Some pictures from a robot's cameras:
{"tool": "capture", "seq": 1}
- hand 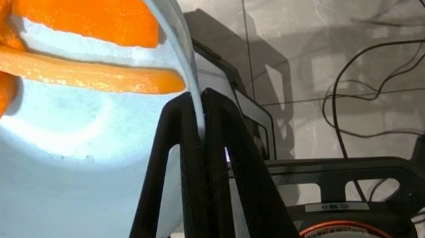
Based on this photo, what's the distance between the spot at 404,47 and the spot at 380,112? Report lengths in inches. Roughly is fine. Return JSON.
{"estimate_in": 6}
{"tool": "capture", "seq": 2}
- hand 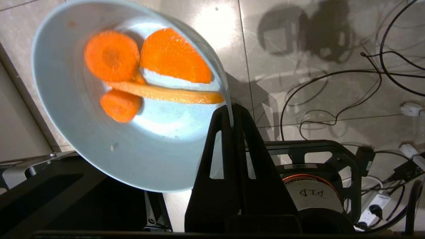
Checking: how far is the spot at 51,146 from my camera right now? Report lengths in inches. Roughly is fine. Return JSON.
{"estimate_in": 40}
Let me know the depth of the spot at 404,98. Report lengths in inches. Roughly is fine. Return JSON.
{"estimate_in": 28}
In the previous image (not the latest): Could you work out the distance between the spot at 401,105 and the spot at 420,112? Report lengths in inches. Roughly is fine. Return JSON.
{"estimate_in": 2}
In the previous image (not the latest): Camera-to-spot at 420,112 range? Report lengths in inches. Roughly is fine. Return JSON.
{"estimate_in": 44}
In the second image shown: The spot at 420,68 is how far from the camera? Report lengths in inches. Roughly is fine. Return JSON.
{"estimate_in": 26}
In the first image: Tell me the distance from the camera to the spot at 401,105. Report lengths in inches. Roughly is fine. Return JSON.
{"estimate_in": 44}
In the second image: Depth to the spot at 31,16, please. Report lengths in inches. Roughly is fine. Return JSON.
{"estimate_in": 33}
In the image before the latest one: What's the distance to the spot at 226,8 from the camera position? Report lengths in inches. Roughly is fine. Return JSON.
{"estimate_in": 42}
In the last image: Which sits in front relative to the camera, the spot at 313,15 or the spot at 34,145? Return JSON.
{"estimate": "spot at 313,15"}
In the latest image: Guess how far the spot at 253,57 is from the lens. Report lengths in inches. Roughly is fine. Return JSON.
{"estimate_in": 29}
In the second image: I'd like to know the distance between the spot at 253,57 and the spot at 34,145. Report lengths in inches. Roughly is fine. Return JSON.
{"estimate_in": 42}
